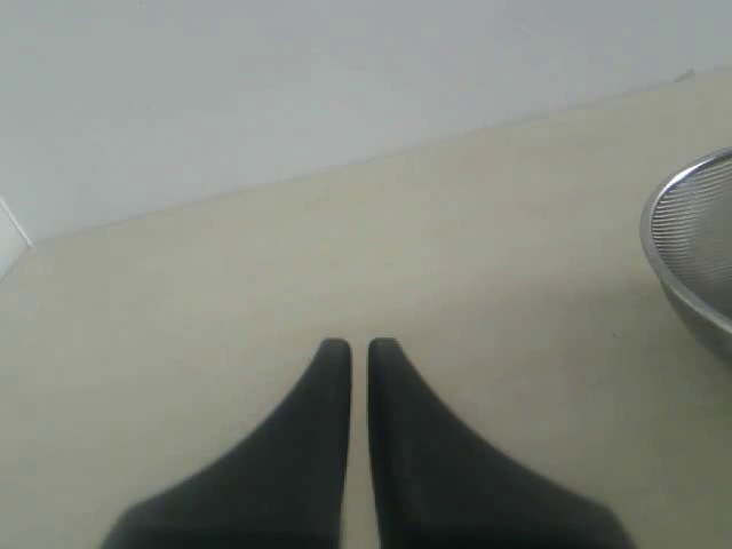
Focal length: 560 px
Depth check: is the surface at (x=384, y=272) in front of the surface at (x=638, y=310) from the camera's point of view? True or false?
false
Nearer to camera: the surface at (x=53, y=438), or the surface at (x=726, y=31)?
the surface at (x=53, y=438)
Say which is more distant from the camera: the surface at (x=687, y=506) or the surface at (x=300, y=151).
the surface at (x=300, y=151)
Camera-to-surface at (x=586, y=166) range? A rough figure will do. Write numbers in words.
fifty-six centimetres
Estimate the true distance between the surface at (x=586, y=166) and the surface at (x=53, y=438). A rough figure will do. Write numbers in words.
fifty-two centimetres
Find the distance between the surface at (x=726, y=31) and the surface at (x=687, y=506). A rough figure will do. Write numbers in words.
sixty centimetres
